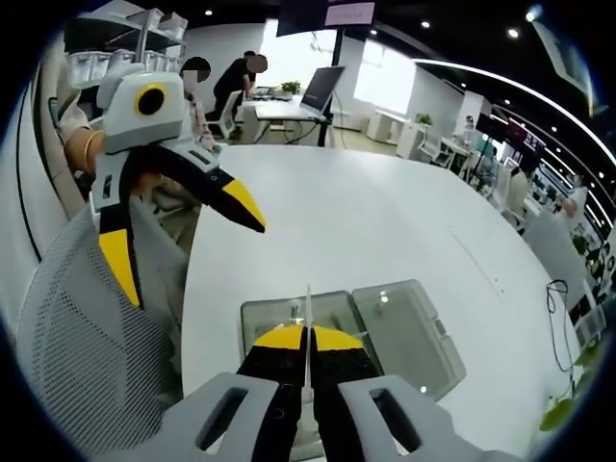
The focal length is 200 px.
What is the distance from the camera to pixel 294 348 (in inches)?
3.07

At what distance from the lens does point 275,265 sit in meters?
0.29

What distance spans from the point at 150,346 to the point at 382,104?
215.70 inches

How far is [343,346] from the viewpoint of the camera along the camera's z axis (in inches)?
3.27

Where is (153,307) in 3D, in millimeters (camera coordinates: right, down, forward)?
(-190, 88, 184)

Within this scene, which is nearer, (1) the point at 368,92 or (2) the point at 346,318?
(2) the point at 346,318

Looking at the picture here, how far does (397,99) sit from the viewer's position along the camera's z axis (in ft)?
12.82

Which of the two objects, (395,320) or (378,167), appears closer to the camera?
(395,320)

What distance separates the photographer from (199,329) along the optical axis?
7.66 inches

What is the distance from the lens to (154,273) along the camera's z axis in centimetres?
20.3

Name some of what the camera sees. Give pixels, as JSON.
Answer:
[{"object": "clear divider", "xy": [308, 300]}]

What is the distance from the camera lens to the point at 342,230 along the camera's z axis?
14.41 inches

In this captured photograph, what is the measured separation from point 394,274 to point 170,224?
1458 mm

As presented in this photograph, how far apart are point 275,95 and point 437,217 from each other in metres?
3.00

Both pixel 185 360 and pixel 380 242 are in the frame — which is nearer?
pixel 185 360

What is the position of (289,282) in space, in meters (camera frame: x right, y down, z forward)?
(-0.026, 0.063, 0.267)

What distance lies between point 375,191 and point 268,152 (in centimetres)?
36.4

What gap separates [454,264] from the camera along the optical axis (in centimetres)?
34.1
